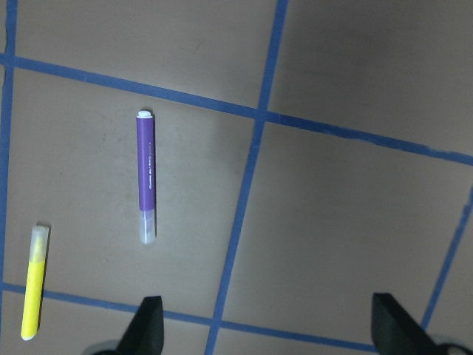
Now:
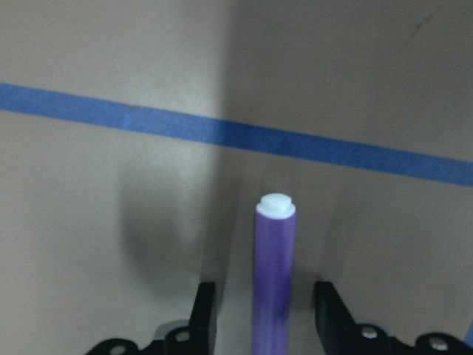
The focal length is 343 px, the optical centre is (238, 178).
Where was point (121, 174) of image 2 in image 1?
[82, 100]
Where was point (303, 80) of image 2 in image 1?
[155, 64]
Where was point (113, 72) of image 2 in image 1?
[80, 57]
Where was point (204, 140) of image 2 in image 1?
[116, 86]
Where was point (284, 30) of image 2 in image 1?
[146, 44]
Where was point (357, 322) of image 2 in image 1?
on the gripper
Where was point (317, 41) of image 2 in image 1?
[159, 49]
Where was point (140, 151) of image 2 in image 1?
[90, 90]
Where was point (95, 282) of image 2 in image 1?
[69, 149]
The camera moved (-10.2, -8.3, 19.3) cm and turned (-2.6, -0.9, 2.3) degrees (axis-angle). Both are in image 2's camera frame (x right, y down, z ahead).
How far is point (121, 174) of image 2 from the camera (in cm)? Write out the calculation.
Match in image 1: (82, 100)
Lens distortion: small
With the camera's turn undone = (82, 100) rotated by (2.6, 0.9, -2.3) degrees = (83, 90)
Parallax in y = 90 − 174 = -84 px
Pixels from centre = 90 − 178 = -88 px
Depth = (focal length × move down − pixels from centre × move ahead) ÷ parallax = (343 × (-8.3) − (-88) × 19.3) ÷ (-84) = (-2846.9 − (-1698.4)) ÷ (-84) = -1148.5 ÷ (-84) = 13.7 cm
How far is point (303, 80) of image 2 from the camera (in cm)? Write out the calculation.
Match in image 1: (155, 64)
Lens distortion: small
With the camera's turn undone = (155, 64) rotated by (2.6, 0.9, -2.3) degrees = (155, 50)
Parallax in x = 155 − 303 = -148 px
Pixels from centre = 155 − 238 = -83 px
Depth = (focal length × move right − pixels from centre × move ahead) ÷ parallax = (343 × (-10.2) − (-83) × 19.3) ÷ (-148) = (-3498.6 − (-1601.9)) ÷ (-148) = -1896.7 ÷ (-148) = 12.8 cm
